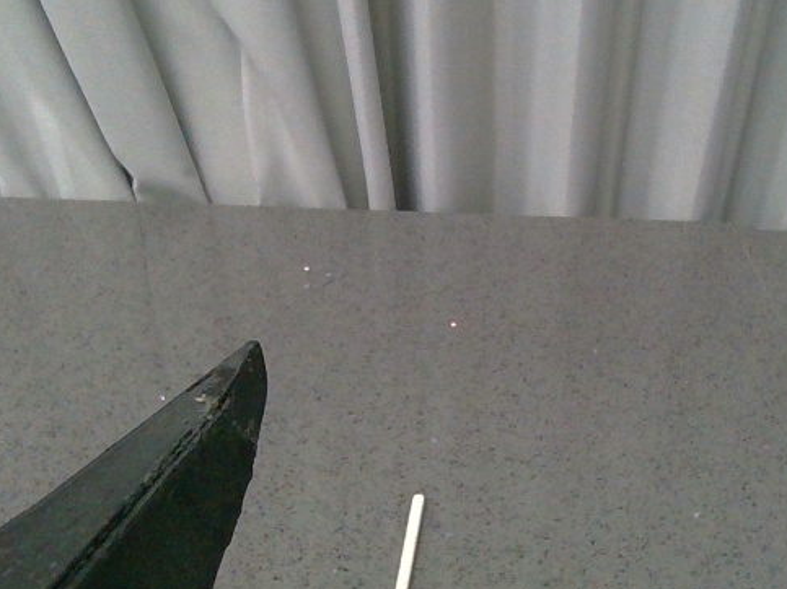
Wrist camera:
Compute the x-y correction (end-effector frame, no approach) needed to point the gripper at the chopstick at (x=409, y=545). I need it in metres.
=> left: 0.041 meters; down: 0.279 meters
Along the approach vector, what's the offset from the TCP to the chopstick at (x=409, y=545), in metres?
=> ~0.148 meters
